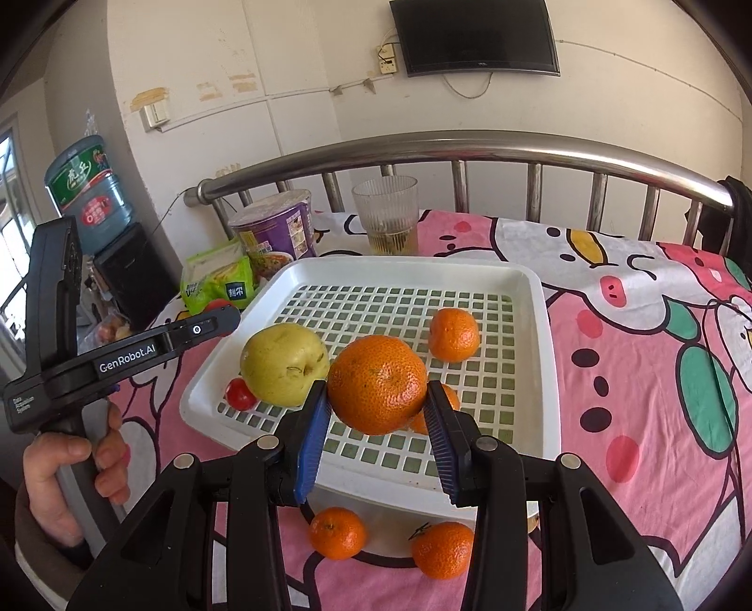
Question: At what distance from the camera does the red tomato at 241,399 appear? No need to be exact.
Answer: 23 cm

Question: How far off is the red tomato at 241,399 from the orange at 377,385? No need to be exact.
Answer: 18 cm

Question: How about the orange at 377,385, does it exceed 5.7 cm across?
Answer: no

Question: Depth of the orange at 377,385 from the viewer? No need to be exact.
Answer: 10 cm

